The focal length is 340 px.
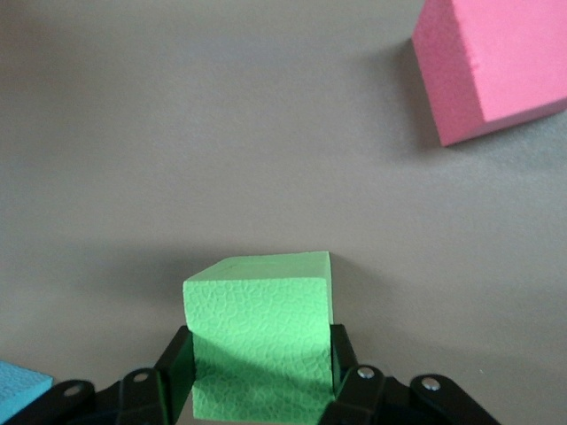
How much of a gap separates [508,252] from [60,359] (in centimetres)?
28.1

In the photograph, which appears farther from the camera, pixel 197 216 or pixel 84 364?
pixel 84 364

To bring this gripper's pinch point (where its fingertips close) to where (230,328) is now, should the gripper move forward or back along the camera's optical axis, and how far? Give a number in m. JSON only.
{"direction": "back", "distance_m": 0.031}

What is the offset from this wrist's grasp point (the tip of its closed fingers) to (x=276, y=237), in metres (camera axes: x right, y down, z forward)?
(0.006, -0.046, 0.032)

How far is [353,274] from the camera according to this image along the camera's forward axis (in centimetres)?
18.7

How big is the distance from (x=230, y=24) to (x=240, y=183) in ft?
0.304

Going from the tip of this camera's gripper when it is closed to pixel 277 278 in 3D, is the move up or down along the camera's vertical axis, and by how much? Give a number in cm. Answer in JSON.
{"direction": "up", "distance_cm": 3.5}

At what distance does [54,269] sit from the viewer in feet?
0.747

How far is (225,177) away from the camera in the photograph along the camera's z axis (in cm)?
20.1

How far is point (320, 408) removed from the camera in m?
0.127

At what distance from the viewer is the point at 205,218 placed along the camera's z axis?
0.670 ft

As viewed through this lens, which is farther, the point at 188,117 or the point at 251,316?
the point at 188,117

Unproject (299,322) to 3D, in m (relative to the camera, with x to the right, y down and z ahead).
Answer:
(0.005, 0.041, 0.128)

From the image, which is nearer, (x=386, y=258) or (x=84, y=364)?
(x=386, y=258)

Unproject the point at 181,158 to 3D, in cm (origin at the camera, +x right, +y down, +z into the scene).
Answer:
(-6.3, -3.3, 20.6)

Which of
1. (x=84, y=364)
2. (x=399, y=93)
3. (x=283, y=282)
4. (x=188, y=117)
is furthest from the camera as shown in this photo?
(x=84, y=364)

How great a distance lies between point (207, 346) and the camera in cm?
13.5

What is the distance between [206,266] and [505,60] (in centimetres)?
17.3

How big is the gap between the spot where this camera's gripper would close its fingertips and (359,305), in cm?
5.7

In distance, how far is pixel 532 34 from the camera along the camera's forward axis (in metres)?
0.114

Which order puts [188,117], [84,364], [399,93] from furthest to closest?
[84,364] → [188,117] → [399,93]

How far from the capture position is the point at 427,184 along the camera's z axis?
178 mm

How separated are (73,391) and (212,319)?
49mm

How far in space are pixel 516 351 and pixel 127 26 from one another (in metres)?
0.288

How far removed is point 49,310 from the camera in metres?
0.230

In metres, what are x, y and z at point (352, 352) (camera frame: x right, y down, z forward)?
(0.025, 0.053, 0.129)

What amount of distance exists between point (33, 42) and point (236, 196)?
0.576 ft
